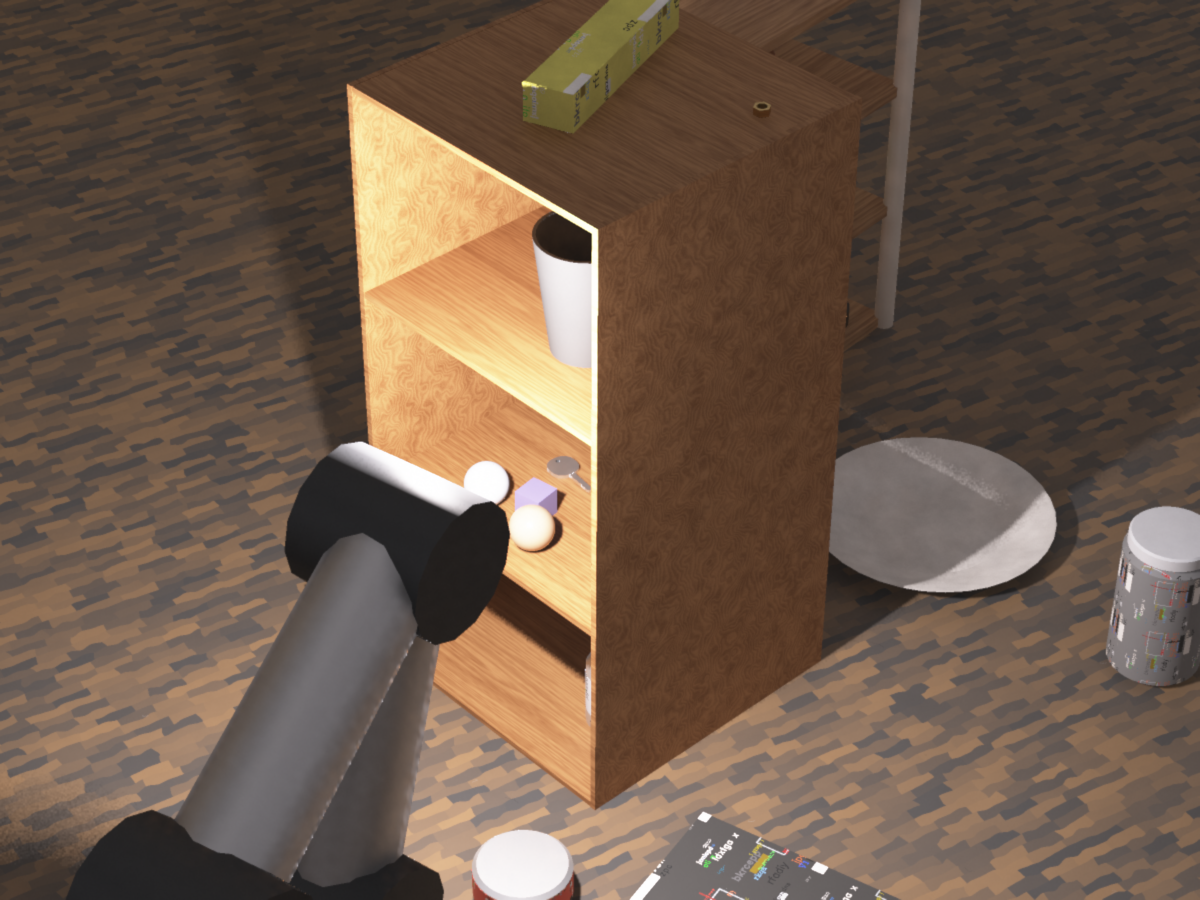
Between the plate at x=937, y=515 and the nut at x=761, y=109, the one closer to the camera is the nut.
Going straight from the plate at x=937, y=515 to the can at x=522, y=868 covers 0.6 metres.
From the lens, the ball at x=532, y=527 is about 2.2 metres away.
